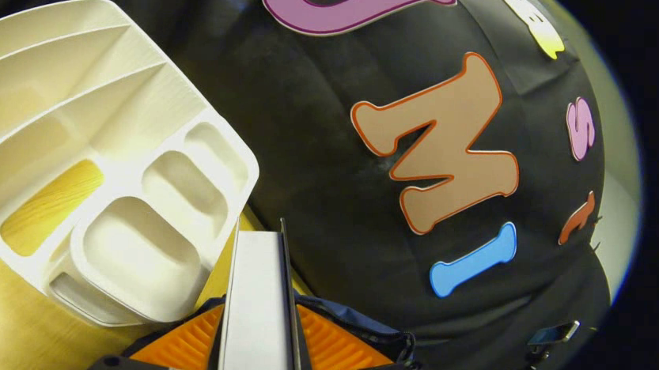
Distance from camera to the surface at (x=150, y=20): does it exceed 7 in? Yep
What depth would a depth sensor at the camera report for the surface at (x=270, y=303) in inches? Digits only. 4.6
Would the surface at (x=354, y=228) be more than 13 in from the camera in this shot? Yep
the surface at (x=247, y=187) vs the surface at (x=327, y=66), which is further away surface at (x=327, y=66)
